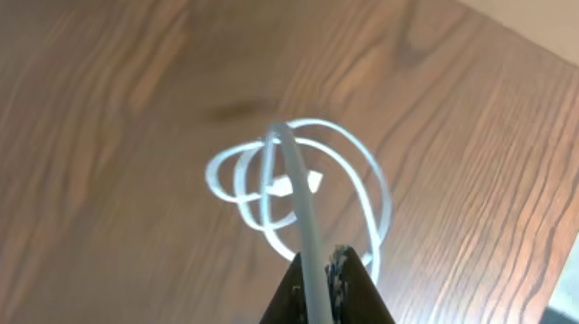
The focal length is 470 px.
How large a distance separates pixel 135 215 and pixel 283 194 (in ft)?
0.474

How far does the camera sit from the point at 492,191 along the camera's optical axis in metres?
0.467

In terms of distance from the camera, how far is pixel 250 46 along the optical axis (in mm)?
480

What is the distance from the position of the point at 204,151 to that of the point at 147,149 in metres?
0.057

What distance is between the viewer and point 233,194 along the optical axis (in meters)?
0.466

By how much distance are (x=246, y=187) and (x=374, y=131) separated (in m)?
0.140

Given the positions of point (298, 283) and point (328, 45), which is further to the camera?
point (328, 45)

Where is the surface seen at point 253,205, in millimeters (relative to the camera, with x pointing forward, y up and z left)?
(465, -42, 34)

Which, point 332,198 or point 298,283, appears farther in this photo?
point 332,198

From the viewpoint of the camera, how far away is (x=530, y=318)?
0.456 m

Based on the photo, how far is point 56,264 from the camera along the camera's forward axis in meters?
0.460

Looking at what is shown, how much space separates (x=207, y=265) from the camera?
1.509 feet

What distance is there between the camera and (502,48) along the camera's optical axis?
1.577 feet

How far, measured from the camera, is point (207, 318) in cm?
45.6

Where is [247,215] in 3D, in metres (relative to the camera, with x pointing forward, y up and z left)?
(0.464, -0.052, 0.040)

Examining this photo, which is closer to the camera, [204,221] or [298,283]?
[298,283]

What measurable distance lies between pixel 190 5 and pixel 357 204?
0.269 meters

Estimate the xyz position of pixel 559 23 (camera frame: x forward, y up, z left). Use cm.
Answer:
(43.0, 13.5, -26.4)

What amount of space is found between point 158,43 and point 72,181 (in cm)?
16.1

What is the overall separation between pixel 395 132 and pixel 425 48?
0.098 metres

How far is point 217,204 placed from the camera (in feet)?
1.526
